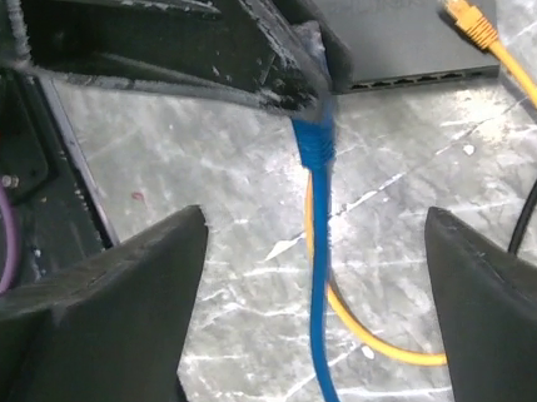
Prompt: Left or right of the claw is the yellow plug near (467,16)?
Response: right

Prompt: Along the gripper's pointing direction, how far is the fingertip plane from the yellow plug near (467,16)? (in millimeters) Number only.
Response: 154

